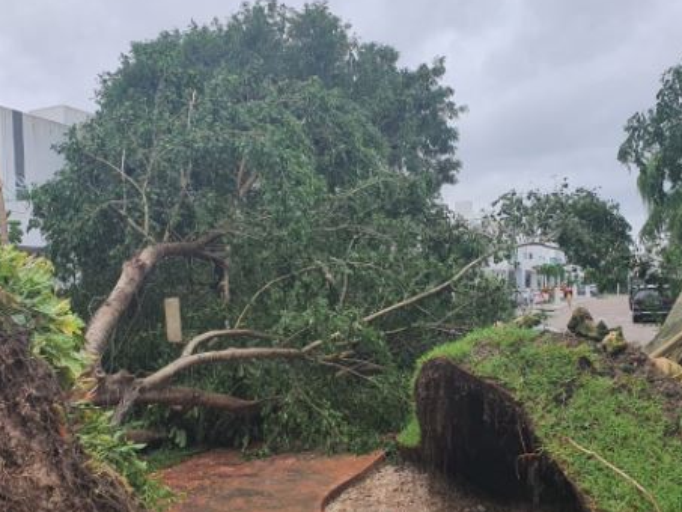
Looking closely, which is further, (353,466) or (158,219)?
(158,219)

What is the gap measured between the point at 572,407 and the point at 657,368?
65 cm

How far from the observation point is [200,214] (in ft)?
24.5

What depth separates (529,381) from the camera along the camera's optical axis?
403cm

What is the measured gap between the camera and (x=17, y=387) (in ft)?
8.64

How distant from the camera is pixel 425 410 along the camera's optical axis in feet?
17.3

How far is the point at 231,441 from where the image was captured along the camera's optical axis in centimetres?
738

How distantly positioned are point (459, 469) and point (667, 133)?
14.8 feet

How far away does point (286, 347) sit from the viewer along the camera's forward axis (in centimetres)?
691

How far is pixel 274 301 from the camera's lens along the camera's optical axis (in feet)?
23.7

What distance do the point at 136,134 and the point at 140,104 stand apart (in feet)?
3.05

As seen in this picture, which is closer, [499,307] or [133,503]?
[133,503]

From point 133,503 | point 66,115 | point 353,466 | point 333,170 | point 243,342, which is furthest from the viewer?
point 66,115

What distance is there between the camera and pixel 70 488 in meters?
2.50

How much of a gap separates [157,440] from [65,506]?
192 inches

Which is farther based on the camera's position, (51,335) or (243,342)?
(243,342)

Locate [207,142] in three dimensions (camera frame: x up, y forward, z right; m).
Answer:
(1.22, 7.39, -1.44)

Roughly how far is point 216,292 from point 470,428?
12.9ft

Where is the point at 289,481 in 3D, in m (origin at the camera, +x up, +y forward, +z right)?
(-1.87, 5.76, -0.43)

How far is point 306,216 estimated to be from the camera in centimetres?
723

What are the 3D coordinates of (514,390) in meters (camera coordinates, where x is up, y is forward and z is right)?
(-0.78, 4.03, 1.00)

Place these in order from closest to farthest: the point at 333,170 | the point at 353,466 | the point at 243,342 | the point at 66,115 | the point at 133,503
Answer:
1. the point at 133,503
2. the point at 353,466
3. the point at 243,342
4. the point at 333,170
5. the point at 66,115

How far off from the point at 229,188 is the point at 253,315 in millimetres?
1733
